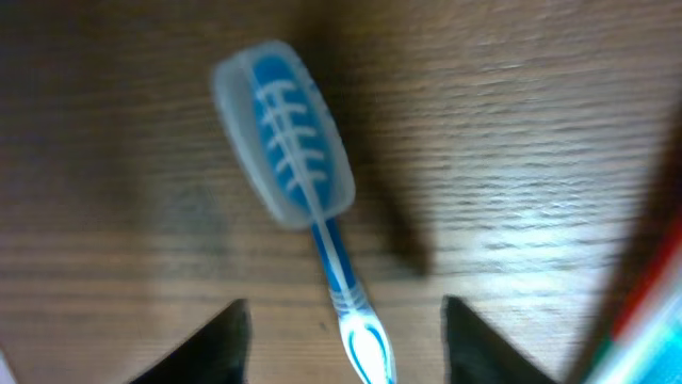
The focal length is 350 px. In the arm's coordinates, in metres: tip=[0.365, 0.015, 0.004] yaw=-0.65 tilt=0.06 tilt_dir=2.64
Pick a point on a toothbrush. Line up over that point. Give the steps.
Toothbrush: pixel (280, 127)
Going straight down, the gripper lands at: (337, 311)
Gap right in the picture ≈ -0.011 m
Gap up in the picture ≈ 0.054 m
Picture right, in the arm's axes = (cos(yaw), sin(yaw)) = (cos(-0.65), sin(-0.65)) = (0.796, -0.605)
Picture up, in the arm's axes = (-sin(yaw), cos(yaw)) = (0.605, 0.796)
Move = gap right * picture right + gap up * picture up = -0.011 * (0.796, -0.605) + 0.054 * (0.605, 0.796) = (0.024, 0.050) m
Target = tip + move = (0.365, 0.015) + (0.024, 0.050) = (0.389, 0.065) m
Distance to move = sqrt(0.024^2 + 0.050^2) = 0.055 m
Lined up before moving (within 0.02 m)? 0.055 >= 0.02, so no
